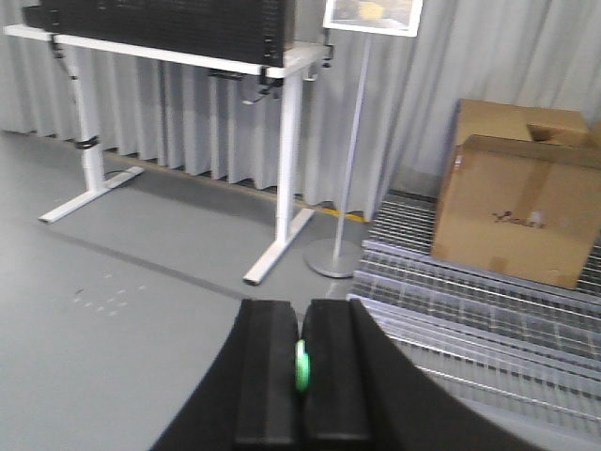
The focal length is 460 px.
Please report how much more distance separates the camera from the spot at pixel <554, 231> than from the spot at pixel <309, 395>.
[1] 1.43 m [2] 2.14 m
[1]
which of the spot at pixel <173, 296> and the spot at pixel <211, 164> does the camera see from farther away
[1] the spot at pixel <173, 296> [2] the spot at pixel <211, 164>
[2]
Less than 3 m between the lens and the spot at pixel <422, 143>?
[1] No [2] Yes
[2]
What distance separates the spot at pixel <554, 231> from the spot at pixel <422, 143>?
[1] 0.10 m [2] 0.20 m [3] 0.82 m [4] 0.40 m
[3]
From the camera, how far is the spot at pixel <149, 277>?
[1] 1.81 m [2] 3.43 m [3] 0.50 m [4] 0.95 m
[1]
